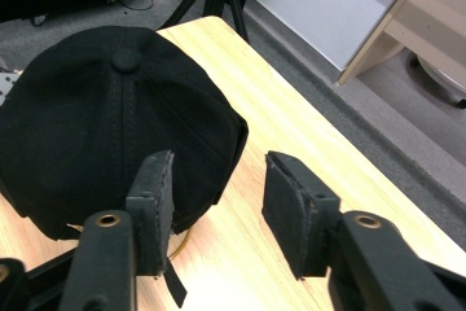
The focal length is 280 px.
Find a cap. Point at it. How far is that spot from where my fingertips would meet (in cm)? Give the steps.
Where the fingertips would meet: pixel (217, 176), depth ≈ 11.2 cm
Cap: pixel (108, 122), depth ≈ 15.8 cm
Forward = object depth - fingertip depth = 15.8 - 11.2 = 4.6 cm
Right of the fingertips ≈ -5.7 cm
Down from the fingertips ≈ -2.7 cm
Straight-line distance = sqrt(forward^2 + right^2 + down^2) = sqrt(4.6^2 + (-5.7)^2 + (-2.7)^2) = 7.8 cm
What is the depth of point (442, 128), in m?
1.428
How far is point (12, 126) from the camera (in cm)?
18.9
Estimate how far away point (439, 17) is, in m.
1.071
